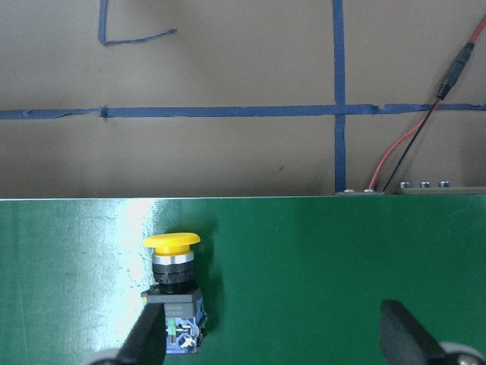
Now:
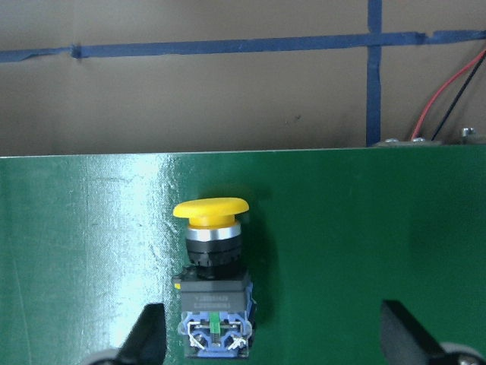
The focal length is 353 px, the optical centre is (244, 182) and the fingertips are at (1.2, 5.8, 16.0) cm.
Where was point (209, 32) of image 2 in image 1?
[212, 100]
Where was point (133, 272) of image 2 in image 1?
[113, 290]
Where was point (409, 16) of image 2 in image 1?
[366, 92]
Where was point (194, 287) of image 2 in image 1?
[156, 300]
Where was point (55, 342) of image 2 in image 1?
[48, 347]
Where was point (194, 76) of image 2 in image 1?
[197, 134]
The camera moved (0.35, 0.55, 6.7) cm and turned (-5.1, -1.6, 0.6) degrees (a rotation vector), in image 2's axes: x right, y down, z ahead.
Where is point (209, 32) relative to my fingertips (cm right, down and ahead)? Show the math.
In image 1: (212, 100)
Lens distortion: small
Corrected for the turn = (212, 100) rotated by (5.1, 1.6, -0.6) degrees = (220, 67)
Parallax in y = 67 - 32 = 35 px
Pixels from centre = 67 - 182 = -115 px
Depth = (focal length × move down - pixels from centre × move ahead) / parallax = (353 × 0.55 - (-115) × 6.7) / 35 = (194.15 - (-770.5)) / 35 = 964.65 / 35 = 27.6 cm
Right of the camera = (x - centre x) × depth / focal length = (209 - 244) × 27.6 / 353 = -2.7 cm
Down from the camera = (y - centre y) × depth / focal length = (32 - 182) × 27.6 / 353 = -11.7 cm
Offset = (right, down, depth) - fingertips = (-2.7, -11.7, 27.6) - (1.2, 5.8, 16.0) = (-3.9, -17.5, 11.6) cm
Between the fingers? no
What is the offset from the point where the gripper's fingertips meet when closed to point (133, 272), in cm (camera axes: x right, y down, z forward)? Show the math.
In image 1: (113, 290)
Lens distortion: small
Corrected for the turn = (113, 290) rotated by (5.1, 1.6, -0.6) degrees = (128, 257)
Parallax in y = 257 - 272 = -15 px
Pixels from centre = 257 - 182 = 75 px
Depth = (focal length × move down - pixels from centre × move ahead) / parallax = (353 × 0.55 - 75 × 6.7) / (-15) = (194.15 - 502.5) / (-15) = -308.35 / (-15) = 20.6 cm
Right of the camera = (x - centre x) × depth / focal length = (133 - 244) × 20.6 / 353 = -6.5 cm
Down from the camera = (y - centre y) × depth / focal length = (272 - 182) × 20.6 / 353 = 5.3 cm
Offset = (right, down, depth) - fingertips = (-6.5, 5.3, 20.6) - (1.2, 5.8, 16.0) = (-7.7, -0.5, 4.6) cm
Between the fingers? no
